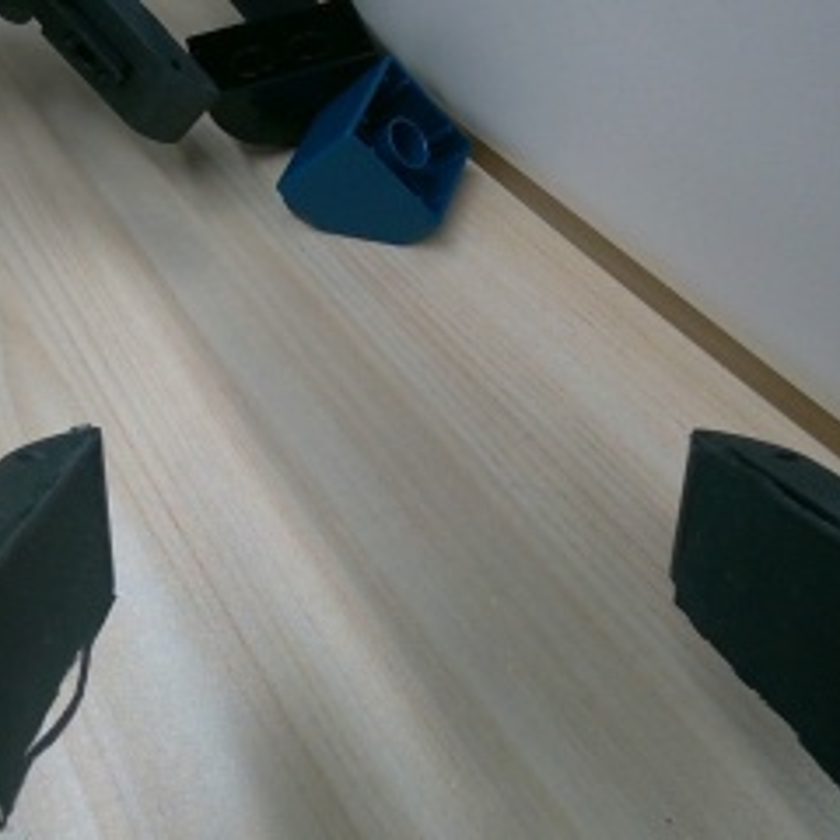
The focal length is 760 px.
The blue brick is roughly 4.2 cm across.
Measured point to point, the blue brick at x=372, y=166 and the bin at x=813, y=229 are 8.9 cm apart.
The blue brick has a depth from the camera of 17.3 cm.
